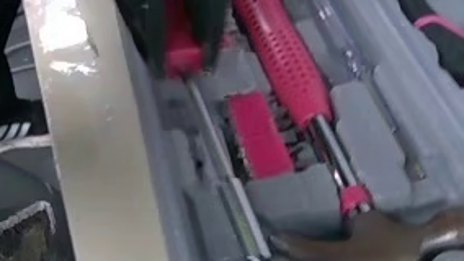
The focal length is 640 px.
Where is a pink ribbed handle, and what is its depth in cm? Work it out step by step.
Location: (288, 64)
Endpoints: (261, 64), (302, 44)
Span in pixels = √((302 − 261)² + (64 − 44)²) = 46 px
Physical span ≈ 2.1 cm
Depth = focal length × physical span / span in pixels = 640 × 2.1 / 46 = 29.2 cm
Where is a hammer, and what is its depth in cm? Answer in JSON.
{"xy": [379, 247], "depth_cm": 22.5}
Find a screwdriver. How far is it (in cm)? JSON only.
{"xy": [335, 31], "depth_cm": 30.1}
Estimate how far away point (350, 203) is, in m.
0.239
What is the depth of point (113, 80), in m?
0.309
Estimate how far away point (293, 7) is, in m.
0.320
